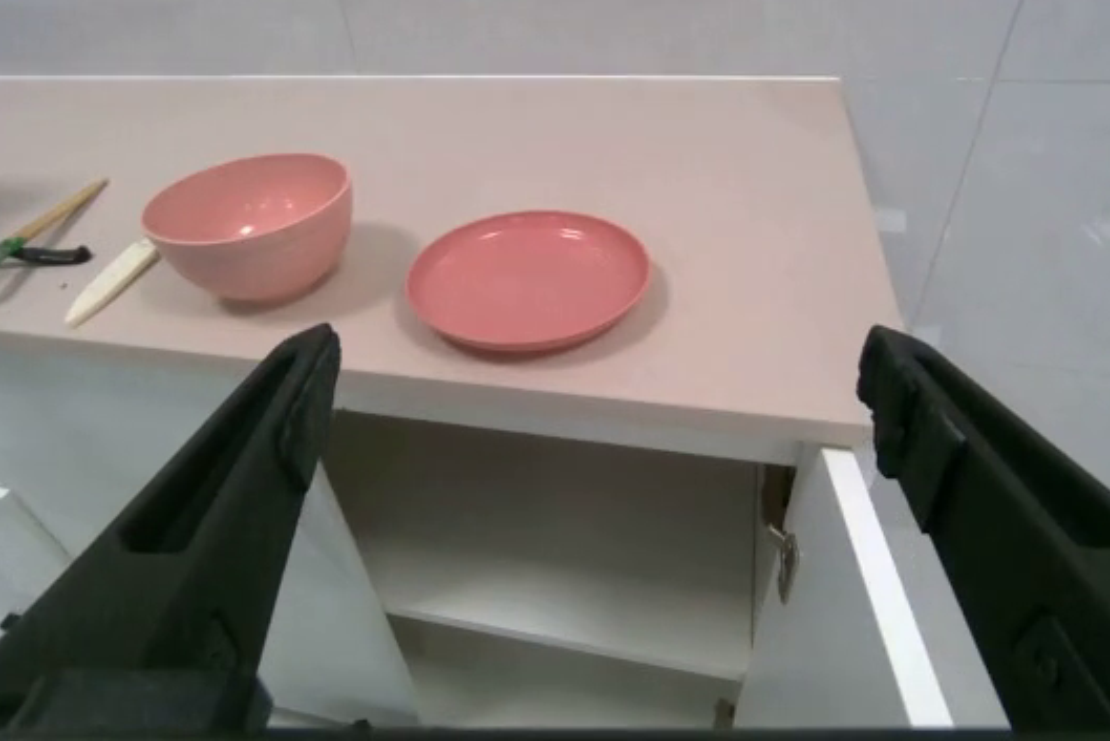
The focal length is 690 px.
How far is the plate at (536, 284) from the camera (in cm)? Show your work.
Physical span ≈ 17.0 cm
Opposite edges: (406, 284), (649, 284)
Span in the image = 649 - 406 = 243 px
Depth = focal length × physical span / span in the image = 690 × 17.0 / 243 = 48.3 cm
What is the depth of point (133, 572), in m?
0.072
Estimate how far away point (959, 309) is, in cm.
97.2
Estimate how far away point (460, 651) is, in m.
0.953
